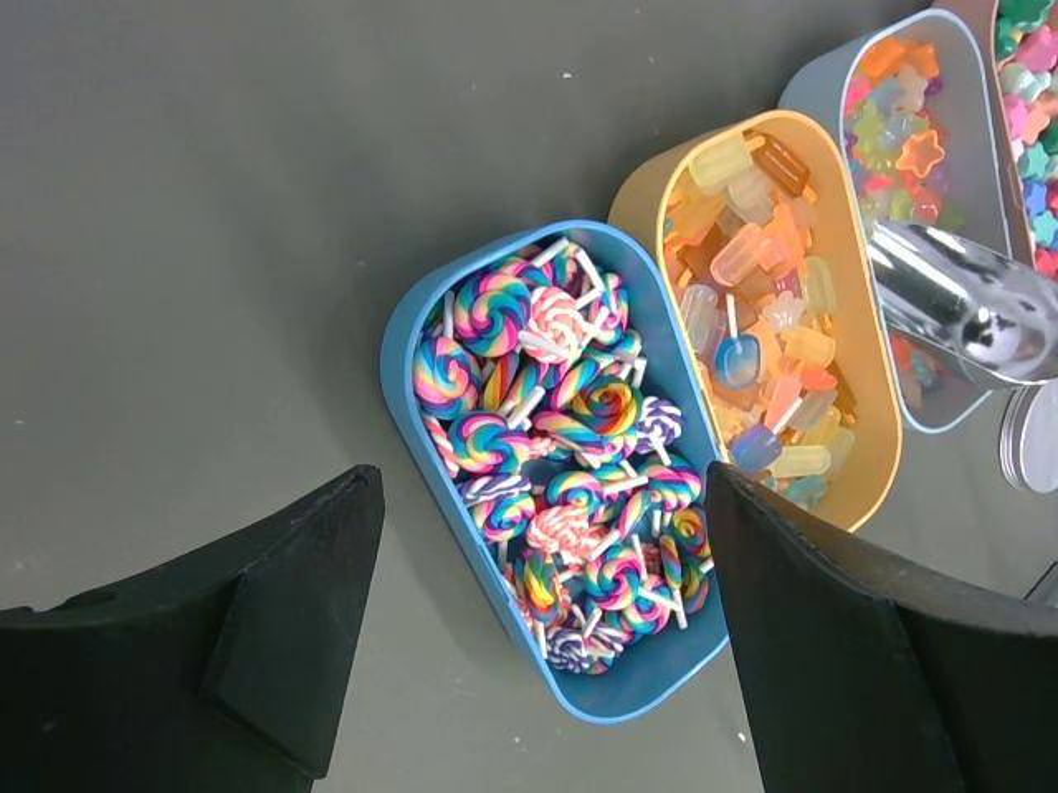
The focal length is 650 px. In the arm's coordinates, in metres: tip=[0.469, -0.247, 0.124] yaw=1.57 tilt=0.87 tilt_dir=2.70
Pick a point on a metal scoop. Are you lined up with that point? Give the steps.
Metal scoop: pixel (982, 309)
Spot straight below the gripper: (455, 440)
Gap right in the picture ≈ 0.253 m
Gap up in the picture ≈ 0.044 m
Picture right, in the arm's axes = (cos(yaw), sin(yaw)) = (cos(1.57), sin(1.57)) = (0.001, 1.000)
Picture up, in the arm's axes = (-sin(yaw), cos(yaw)) = (-1.000, 0.001)
Move = gap right · picture right + gap up · picture up = 0.253 · (0.001, 1.000) + 0.044 · (-1.000, 0.001) = (-0.044, 0.253) m
Goal = tip + move = (0.469, -0.247) + (-0.044, 0.253) = (0.425, 0.006) m
Length of the move = √((-0.044)² + 0.253²) = 0.257 m
Lined up (within 0.02 m)? 0.257 ≥ 0.02, so no
